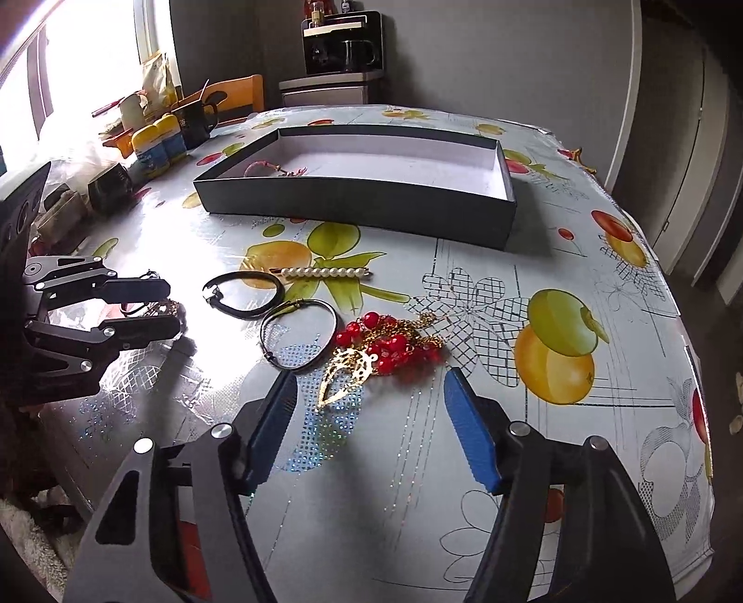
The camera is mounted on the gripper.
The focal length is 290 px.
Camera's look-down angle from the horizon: 49 degrees
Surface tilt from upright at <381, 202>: 3 degrees
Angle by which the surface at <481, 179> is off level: 1 degree
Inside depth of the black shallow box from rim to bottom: 1.5 inches
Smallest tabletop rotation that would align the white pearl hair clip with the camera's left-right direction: 4 degrees
